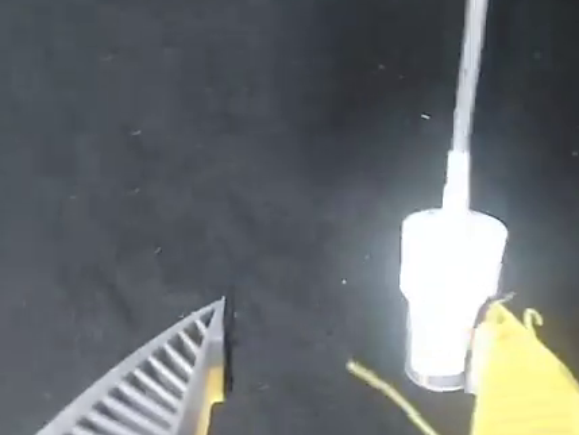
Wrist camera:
1. distance the surface at (406, 226) and the surface at (58, 6)
(in inches) Answer in JSON.
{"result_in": 4}
2. Can you tell how far the surface at (116, 95) is from the camera in inches? Answer in JSON.
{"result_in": 6}
3. depth of the surface at (406, 226)
(in inches) Answer in JSON.
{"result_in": 5}
4. Please report the distance between the lens and the surface at (85, 260). (in inches) Answer in JSON.
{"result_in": 7}
5. how far between the surface at (85, 260) and the surface at (247, 370)
(in inches) Answer in JSON.
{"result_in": 2}
6. Tell me the distance between the surface at (84, 3) and the surface at (116, 95). (in inches) Answer in JSON.
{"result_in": 1}
